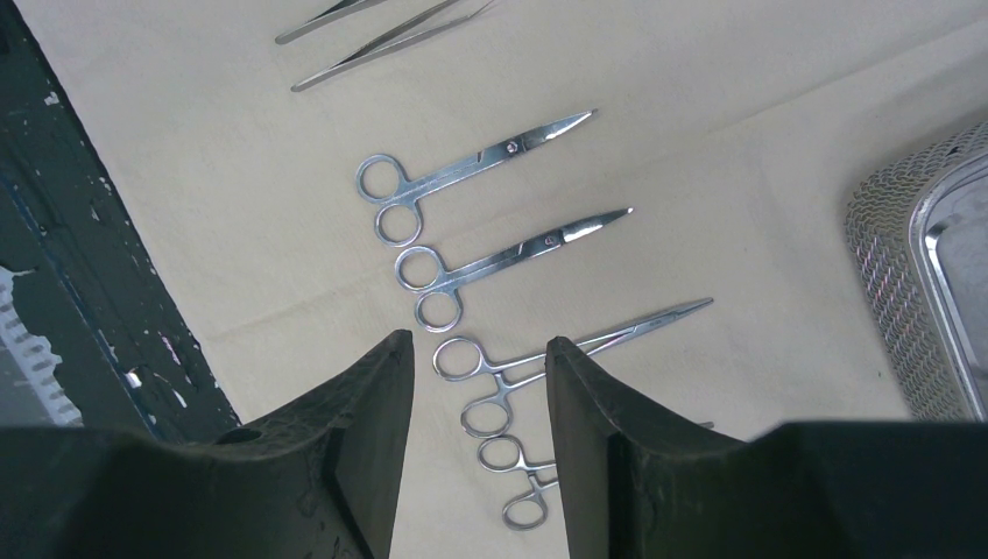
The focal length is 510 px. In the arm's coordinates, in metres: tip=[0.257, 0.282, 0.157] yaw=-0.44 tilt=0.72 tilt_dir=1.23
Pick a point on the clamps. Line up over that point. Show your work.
Clamps: at (500, 373)
Going straight down, the gripper lands at: (502, 277)
Offset right in the image ≈ -0.001 m
Offset up in the image ≈ -0.058 m
Image right, in the arm's axes = (cos(yaw), sin(yaw)) = (cos(-0.44), sin(-0.44)) = (0.905, -0.426)
Image up, in the arm's axes = (-sin(yaw), cos(yaw)) = (0.426, 0.905)
Move = offset right × image right + offset up × image up = -0.001 × (0.905, -0.426) + (-0.058) × (0.426, 0.905) = (-0.026, -0.052) m
Goal = tip + move = (0.257, 0.282) + (-0.026, -0.052) = (0.231, 0.230) m
Distance to move = √((-0.026)² + (-0.052)²) = 0.058 m
Already lined up (within 0.02 m)? 0.058 ≥ 0.02, so no
